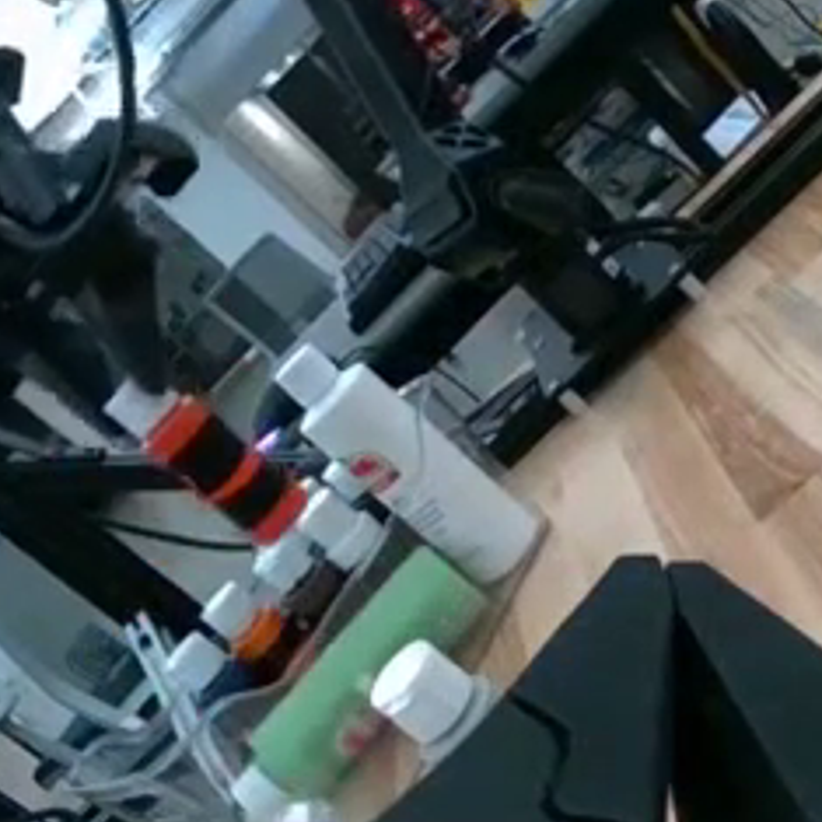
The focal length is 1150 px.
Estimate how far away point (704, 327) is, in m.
0.686
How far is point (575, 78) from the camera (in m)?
1.142
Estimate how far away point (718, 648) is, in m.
0.085
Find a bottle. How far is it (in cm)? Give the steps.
Location: (362, 424)
Opposite edges: (287, 358), (519, 561)
Size in pixels = √((519 − 287)² + (561 − 358)²) = 308 px
Actual size ≈ 16.6 cm
Distance = focal length × actual size ÷ size in pixels = 1150 × 16.6 ÷ 308 = 62.0 cm
